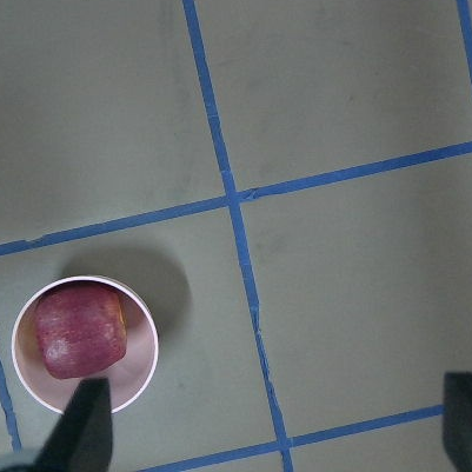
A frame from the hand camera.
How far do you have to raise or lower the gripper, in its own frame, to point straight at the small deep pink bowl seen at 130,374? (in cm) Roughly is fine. down: 14
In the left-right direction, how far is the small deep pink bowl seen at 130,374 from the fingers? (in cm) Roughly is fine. left: 11
